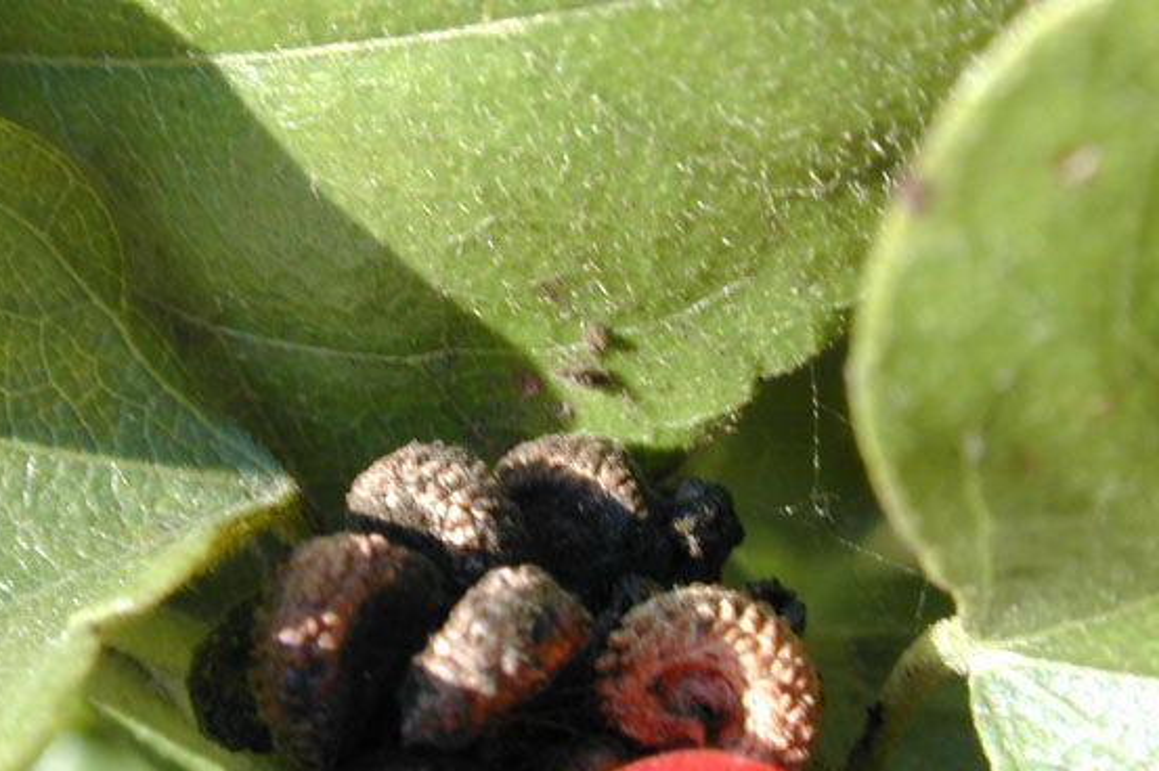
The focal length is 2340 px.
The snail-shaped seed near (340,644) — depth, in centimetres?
Estimated at 4.7 centimetres.
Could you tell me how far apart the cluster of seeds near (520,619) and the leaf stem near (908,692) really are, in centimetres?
About 1.0 centimetres, straight-line.
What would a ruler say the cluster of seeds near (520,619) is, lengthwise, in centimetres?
1.2 centimetres, roughly.
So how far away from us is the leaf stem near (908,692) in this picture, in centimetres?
Around 5.2 centimetres.
